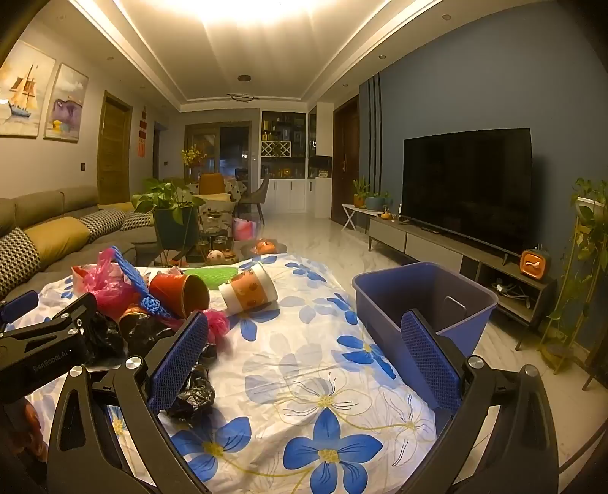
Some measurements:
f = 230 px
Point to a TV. (x=467, y=186)
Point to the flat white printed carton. There isn't a flat white printed carton in this view.
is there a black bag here yes
